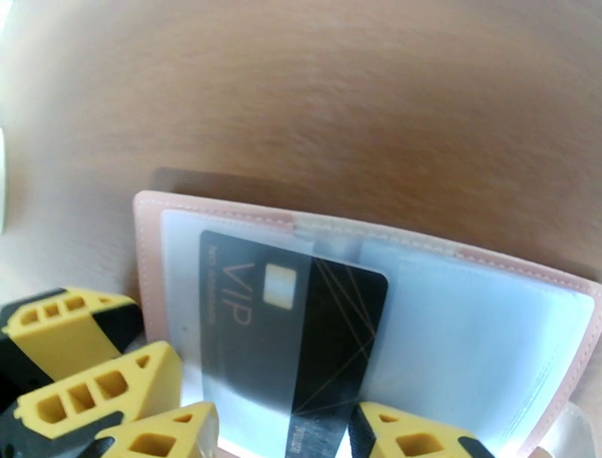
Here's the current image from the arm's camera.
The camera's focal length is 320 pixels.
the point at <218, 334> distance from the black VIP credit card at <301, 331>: 30 mm
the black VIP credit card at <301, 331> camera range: 90 mm
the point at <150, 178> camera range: 107 mm
